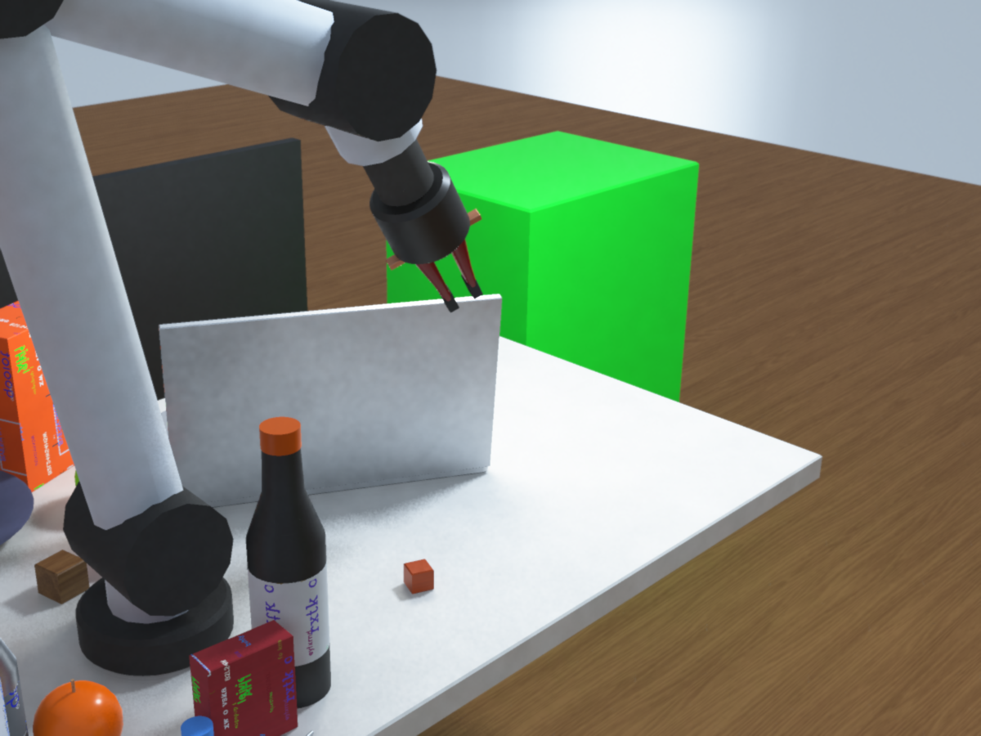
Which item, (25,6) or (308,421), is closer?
(25,6)

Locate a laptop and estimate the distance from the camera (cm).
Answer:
(342, 392), 125.5 cm

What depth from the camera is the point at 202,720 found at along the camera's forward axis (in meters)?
0.912

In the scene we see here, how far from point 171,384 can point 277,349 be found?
0.104 m

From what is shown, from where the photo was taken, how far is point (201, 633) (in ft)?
3.395

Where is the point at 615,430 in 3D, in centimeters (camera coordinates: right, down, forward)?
(14.3, 7.2, 146.0)

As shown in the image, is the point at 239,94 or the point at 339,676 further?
the point at 239,94

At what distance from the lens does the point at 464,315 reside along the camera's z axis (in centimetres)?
125.1

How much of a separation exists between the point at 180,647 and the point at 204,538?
9.0 cm

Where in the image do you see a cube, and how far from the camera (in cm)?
[61,576], 111.1 cm

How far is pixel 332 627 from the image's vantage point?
1.096 metres

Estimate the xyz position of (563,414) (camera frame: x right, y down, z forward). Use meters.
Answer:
(0.086, 0.054, 1.498)

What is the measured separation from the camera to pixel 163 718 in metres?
0.982

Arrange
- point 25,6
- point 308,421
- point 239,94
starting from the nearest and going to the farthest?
point 25,6 → point 308,421 → point 239,94

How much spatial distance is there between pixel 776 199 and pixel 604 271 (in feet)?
8.786

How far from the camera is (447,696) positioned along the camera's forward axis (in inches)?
40.42

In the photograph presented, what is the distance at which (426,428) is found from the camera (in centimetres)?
130.7

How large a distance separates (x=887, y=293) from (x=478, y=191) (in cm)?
204.4

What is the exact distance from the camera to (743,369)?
10.622 feet
